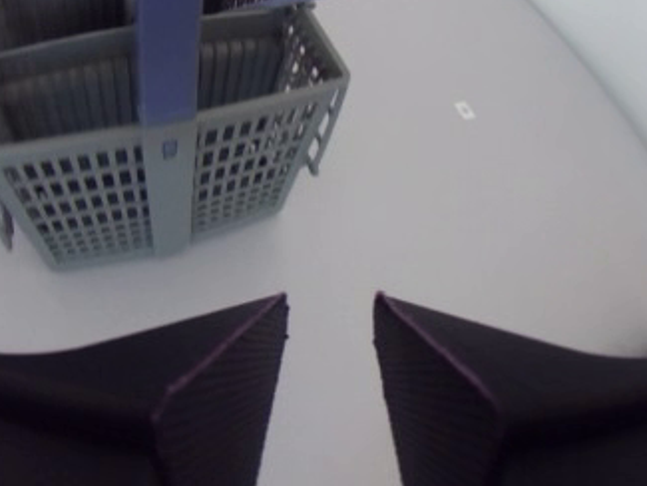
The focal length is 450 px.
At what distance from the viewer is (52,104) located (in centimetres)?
17.5

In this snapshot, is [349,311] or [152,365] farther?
[349,311]

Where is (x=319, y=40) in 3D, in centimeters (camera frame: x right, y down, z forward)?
(-0.2, -8.6, 18.0)

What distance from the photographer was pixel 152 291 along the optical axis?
0.758 ft

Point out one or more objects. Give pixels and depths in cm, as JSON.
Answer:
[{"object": "basket", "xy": [146, 112], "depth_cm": 13.7}]

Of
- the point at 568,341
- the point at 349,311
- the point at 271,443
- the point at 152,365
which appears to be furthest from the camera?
the point at 568,341

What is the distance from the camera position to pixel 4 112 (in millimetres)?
161

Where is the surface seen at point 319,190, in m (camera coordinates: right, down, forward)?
(-0.003, -0.034, 0.288)

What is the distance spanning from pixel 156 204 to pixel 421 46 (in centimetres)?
30.4

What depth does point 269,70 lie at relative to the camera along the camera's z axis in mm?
223

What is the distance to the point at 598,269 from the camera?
329 millimetres

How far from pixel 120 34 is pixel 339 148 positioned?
173 mm

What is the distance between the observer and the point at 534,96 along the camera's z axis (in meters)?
0.405

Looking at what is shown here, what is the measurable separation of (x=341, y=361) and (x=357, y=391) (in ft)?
0.062

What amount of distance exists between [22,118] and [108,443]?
0.191m

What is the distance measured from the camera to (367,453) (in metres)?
0.226

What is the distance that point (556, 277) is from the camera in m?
0.312

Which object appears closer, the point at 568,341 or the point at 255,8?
the point at 255,8
